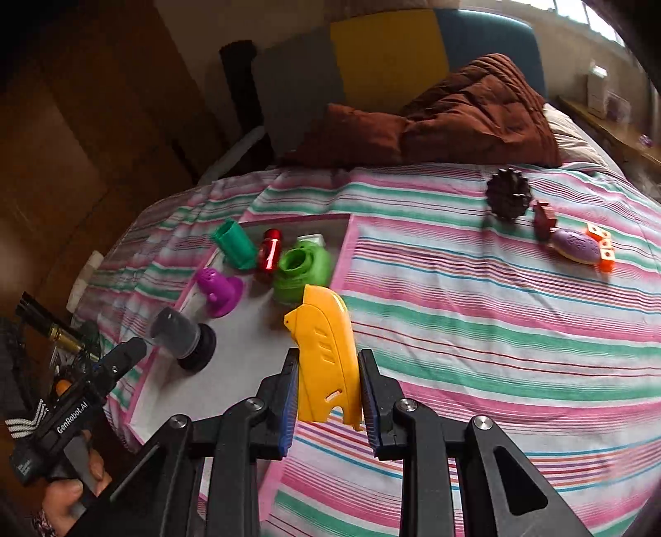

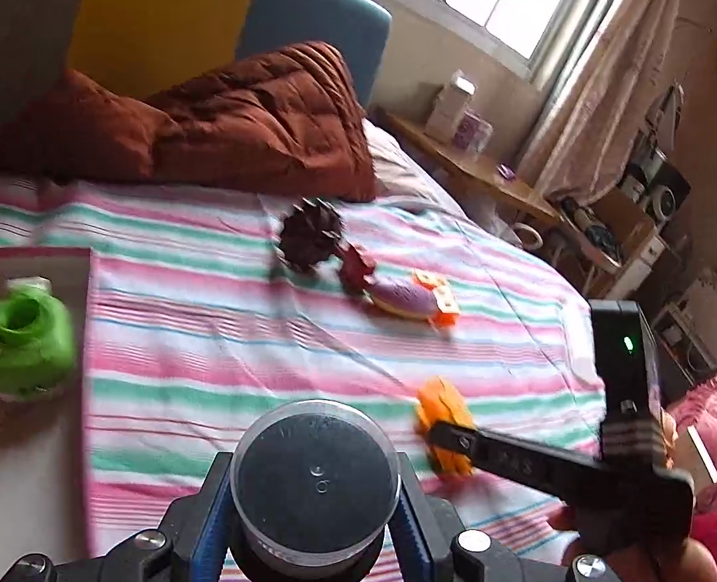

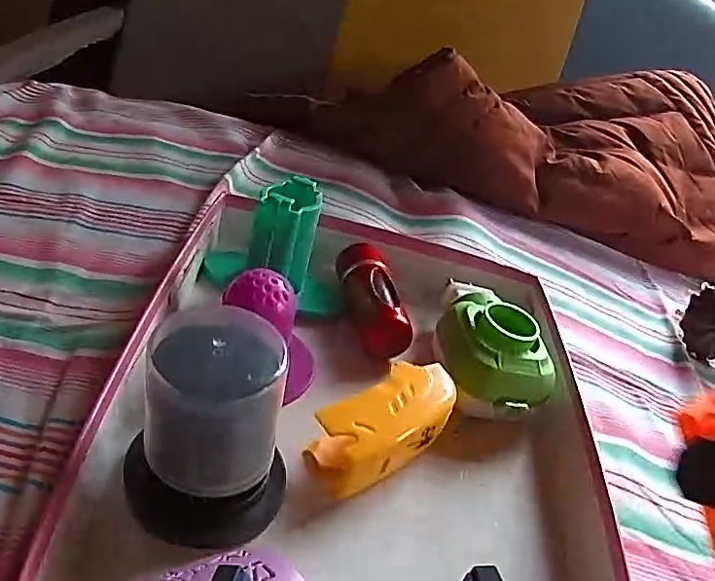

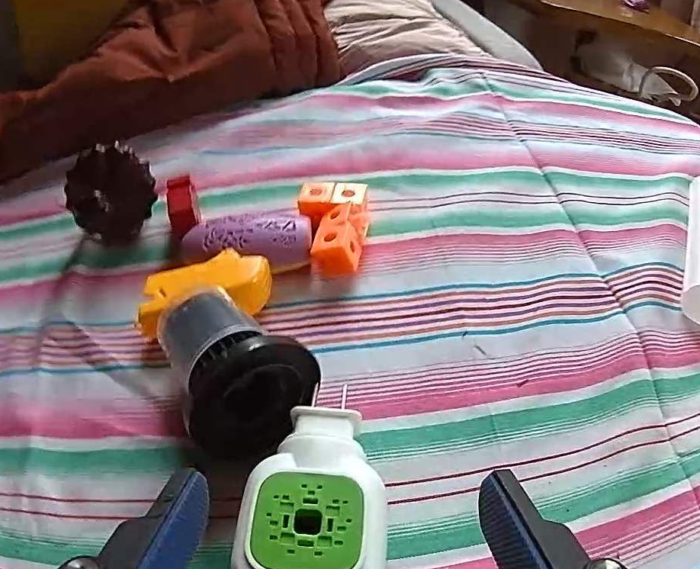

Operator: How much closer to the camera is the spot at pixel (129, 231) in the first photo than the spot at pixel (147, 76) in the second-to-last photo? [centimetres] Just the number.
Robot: 31.6
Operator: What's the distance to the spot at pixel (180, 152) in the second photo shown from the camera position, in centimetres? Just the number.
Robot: 37.7
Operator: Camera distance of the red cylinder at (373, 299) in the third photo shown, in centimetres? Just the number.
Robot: 28.7
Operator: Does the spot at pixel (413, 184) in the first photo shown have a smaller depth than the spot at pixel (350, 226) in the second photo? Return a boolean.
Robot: true
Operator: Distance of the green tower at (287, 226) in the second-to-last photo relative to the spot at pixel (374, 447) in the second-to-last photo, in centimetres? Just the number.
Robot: 11.3
